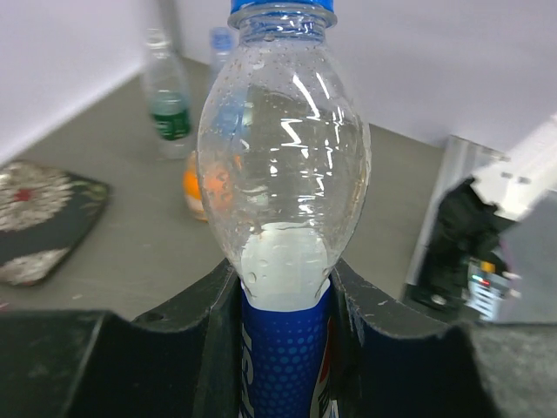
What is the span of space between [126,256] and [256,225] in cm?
47.8

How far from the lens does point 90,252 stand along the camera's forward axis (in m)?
0.50

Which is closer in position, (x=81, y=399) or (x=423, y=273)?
(x=81, y=399)

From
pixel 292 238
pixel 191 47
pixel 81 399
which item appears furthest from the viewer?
pixel 191 47

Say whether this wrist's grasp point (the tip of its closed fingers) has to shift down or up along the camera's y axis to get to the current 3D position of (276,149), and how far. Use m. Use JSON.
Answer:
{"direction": "up", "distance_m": 0.034}

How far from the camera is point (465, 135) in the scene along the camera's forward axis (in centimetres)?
71.0

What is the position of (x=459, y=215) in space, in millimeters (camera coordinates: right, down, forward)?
(227, 8, 437)

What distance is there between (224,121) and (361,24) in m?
0.66

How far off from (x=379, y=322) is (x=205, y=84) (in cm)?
81.5

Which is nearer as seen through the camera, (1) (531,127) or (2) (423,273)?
(2) (423,273)

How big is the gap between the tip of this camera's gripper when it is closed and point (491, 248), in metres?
0.39

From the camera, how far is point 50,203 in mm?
540

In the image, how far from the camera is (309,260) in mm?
90

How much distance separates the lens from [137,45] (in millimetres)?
801

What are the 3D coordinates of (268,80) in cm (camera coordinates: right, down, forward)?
(-0.4, -3.4, 9.0)

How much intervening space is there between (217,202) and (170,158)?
22.83 inches

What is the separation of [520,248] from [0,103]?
3.051 ft

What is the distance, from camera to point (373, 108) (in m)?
0.74

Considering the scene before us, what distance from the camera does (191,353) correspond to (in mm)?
60

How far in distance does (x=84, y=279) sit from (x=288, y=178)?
49.6 centimetres

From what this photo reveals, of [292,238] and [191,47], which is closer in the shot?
[292,238]

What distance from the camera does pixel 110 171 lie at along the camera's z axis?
60.3 centimetres

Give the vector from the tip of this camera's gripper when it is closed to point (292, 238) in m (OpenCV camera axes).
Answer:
(0.002, -0.012, -0.061)

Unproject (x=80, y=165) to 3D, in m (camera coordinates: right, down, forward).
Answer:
(-0.364, -0.079, 0.607)

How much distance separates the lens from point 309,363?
0.307ft

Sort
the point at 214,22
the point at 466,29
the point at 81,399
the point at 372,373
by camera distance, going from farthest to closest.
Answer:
the point at 214,22
the point at 466,29
the point at 372,373
the point at 81,399

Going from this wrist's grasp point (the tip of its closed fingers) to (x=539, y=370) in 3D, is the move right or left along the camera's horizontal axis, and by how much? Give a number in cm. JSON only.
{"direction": "right", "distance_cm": 2.2}
